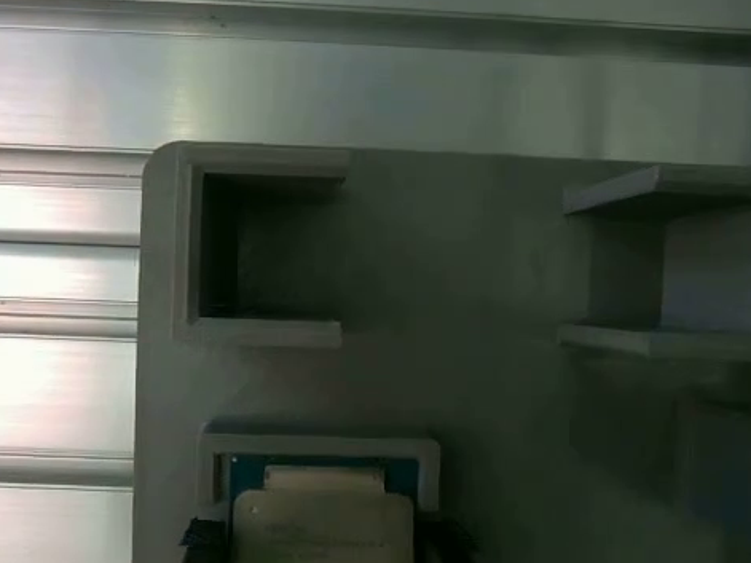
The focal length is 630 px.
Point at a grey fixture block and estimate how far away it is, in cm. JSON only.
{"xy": [694, 279], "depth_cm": 14.9}
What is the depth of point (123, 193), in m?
0.164
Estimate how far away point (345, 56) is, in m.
0.164
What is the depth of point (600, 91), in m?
0.166
